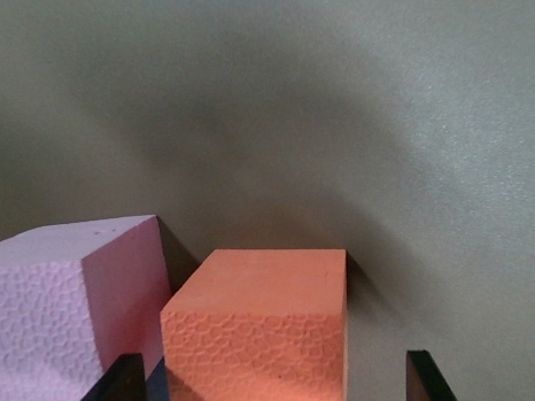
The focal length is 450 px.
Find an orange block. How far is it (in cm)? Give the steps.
Pixel: (255, 324)
Endpoints: (165, 360), (344, 360)
Size in the image = 344 - 165 = 179 px
Physical size ≈ 5.5 cm
Distance from the camera = focal length · physical size / size in the image = 450 · 5.5 / 179 = 13.8 cm
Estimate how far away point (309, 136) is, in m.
0.18
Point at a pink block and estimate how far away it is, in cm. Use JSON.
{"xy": [39, 309], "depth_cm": 14.2}
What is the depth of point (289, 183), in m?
0.19
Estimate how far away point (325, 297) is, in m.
0.14
